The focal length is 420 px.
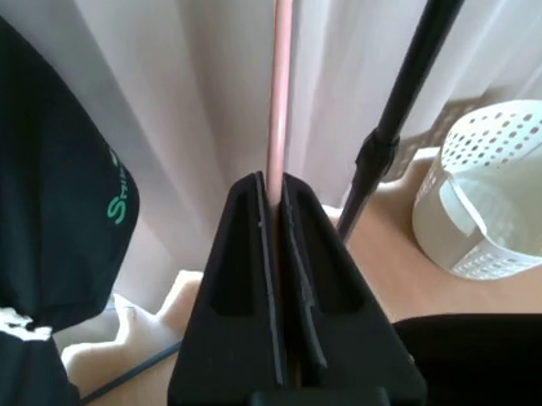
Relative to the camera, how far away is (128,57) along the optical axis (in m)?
0.39

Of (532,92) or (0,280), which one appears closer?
(0,280)

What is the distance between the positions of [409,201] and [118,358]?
91.4cm

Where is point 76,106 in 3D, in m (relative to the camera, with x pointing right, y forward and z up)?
(-0.163, 0.341, 0.081)

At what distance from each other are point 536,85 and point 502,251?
53.9cm

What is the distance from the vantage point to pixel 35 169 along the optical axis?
1.006 feet

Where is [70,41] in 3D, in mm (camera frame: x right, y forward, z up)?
(-164, 331, 132)

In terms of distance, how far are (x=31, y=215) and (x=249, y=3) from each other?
1.022 feet

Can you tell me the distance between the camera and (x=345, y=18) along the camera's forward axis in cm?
54.5

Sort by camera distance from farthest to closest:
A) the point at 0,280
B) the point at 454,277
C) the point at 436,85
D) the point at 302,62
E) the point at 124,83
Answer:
1. the point at 454,277
2. the point at 436,85
3. the point at 302,62
4. the point at 124,83
5. the point at 0,280

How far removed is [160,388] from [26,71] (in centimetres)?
93.6

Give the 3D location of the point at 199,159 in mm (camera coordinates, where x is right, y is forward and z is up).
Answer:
(-111, 635, 67)

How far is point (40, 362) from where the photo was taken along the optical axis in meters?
0.33

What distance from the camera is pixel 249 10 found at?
1.512ft

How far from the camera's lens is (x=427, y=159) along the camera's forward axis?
1.27 meters

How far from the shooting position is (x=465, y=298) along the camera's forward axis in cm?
113.1

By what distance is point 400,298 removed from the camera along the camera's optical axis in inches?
44.50

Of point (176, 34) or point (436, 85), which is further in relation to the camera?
point (436, 85)

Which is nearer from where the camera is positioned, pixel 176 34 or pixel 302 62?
pixel 176 34

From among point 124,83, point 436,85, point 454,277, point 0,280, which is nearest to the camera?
point 0,280

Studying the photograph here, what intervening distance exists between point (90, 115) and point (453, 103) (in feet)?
2.87

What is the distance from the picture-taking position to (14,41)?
0.27 m

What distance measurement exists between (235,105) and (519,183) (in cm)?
92.6
